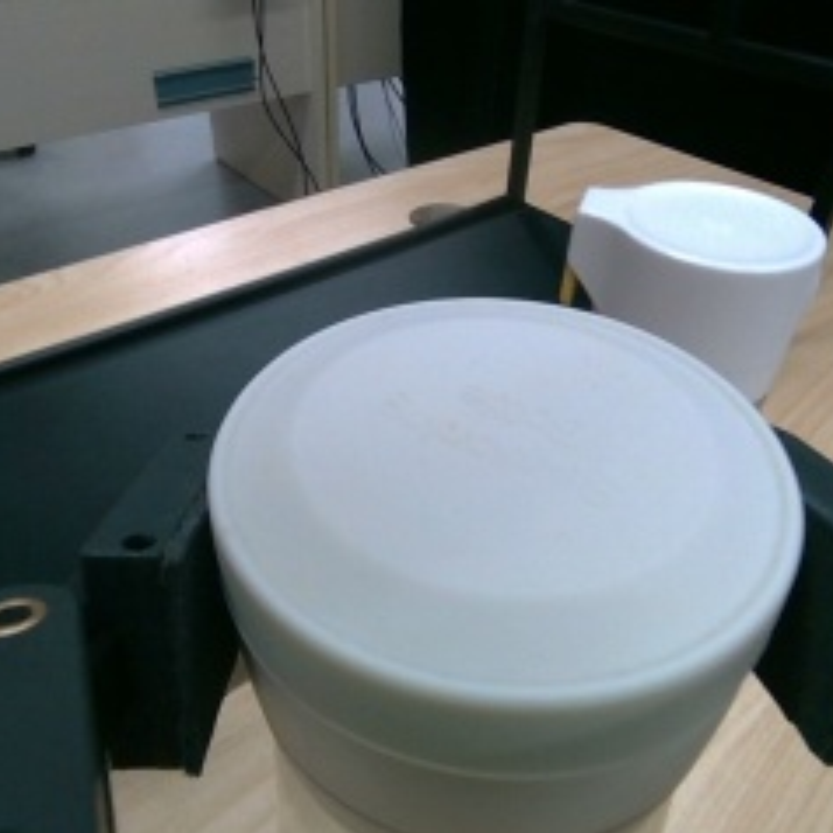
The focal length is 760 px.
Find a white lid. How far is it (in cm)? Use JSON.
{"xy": [505, 509], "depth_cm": 6.1}
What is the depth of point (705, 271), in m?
0.210
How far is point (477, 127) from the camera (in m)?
1.414
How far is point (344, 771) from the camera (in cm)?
6.2
